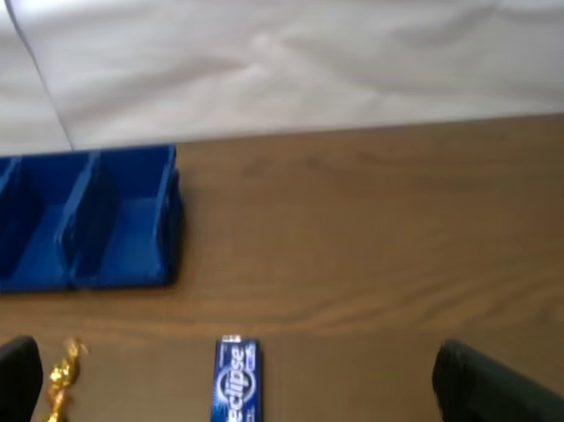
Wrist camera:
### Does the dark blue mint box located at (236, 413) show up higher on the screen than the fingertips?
No

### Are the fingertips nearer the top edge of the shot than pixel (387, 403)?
Yes

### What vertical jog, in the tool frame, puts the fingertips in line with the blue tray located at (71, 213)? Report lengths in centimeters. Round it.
Down: 13 cm

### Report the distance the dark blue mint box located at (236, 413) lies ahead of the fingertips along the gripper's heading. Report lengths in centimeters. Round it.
14 cm

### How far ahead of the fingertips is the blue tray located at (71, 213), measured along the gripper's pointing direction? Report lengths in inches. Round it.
11 in

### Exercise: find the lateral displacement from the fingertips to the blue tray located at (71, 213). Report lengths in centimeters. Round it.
Left: 18 cm

